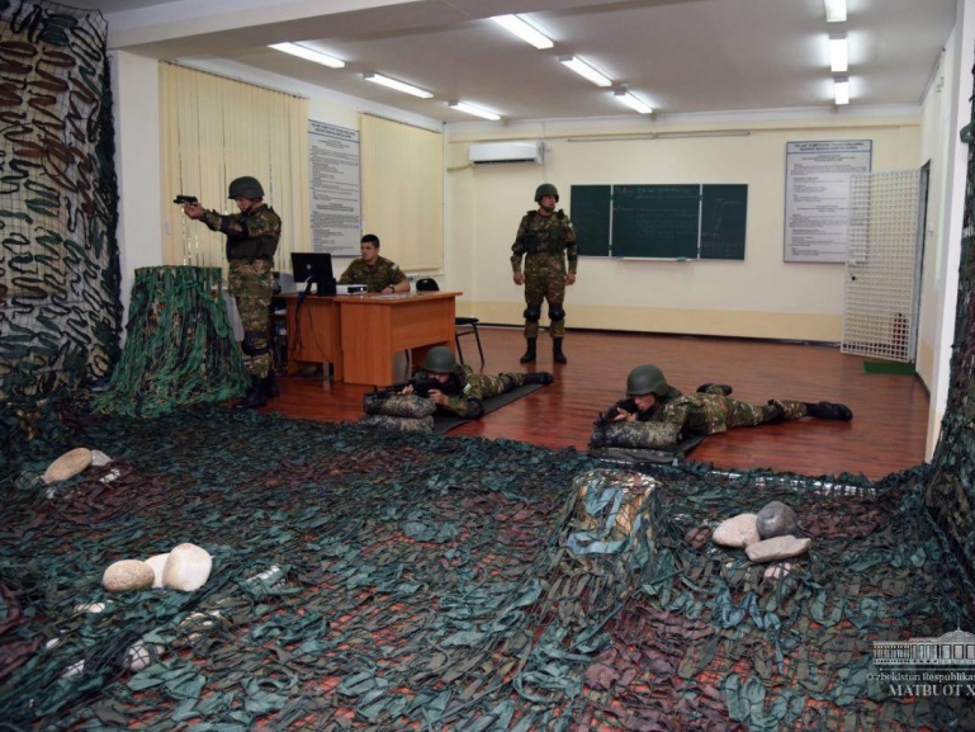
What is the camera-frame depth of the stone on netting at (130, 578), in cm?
257.2
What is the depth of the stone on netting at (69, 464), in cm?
374.0
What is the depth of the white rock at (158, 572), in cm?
268.9
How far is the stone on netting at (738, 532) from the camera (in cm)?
298.2
